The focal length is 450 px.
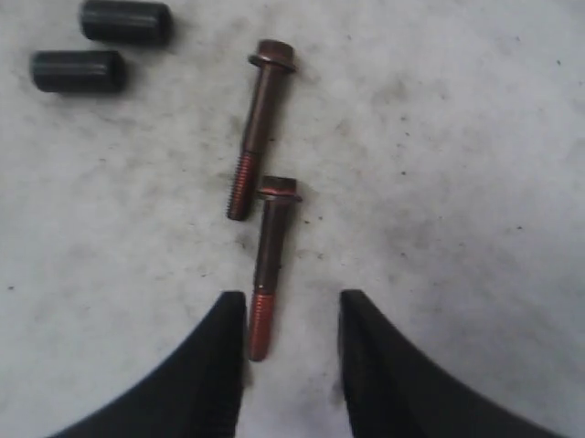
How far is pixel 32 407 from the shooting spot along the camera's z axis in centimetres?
19.5

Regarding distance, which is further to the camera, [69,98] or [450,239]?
[69,98]

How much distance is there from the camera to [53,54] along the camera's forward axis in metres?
0.188

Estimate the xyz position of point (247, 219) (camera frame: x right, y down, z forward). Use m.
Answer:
(-0.019, 0.009, 0.187)

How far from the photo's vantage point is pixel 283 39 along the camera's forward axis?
19.0cm

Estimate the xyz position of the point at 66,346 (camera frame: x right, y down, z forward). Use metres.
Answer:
(-0.097, 0.063, 0.194)

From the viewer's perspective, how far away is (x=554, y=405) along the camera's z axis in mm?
171

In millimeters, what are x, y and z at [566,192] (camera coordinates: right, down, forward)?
(105, -2, 173)

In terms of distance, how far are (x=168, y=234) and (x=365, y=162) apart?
8.8cm

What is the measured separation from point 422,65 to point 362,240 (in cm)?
7.5

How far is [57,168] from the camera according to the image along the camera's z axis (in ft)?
0.653

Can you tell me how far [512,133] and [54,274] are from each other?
7.86 inches

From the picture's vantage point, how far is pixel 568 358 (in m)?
0.171

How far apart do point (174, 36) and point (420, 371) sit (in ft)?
0.562

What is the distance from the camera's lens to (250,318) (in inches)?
7.06

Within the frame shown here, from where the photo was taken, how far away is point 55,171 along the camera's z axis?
0.199 meters

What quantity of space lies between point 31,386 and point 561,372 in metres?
0.217

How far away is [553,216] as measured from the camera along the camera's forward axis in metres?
0.174

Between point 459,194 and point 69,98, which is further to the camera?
point 69,98

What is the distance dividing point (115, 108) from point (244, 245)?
3.28 inches
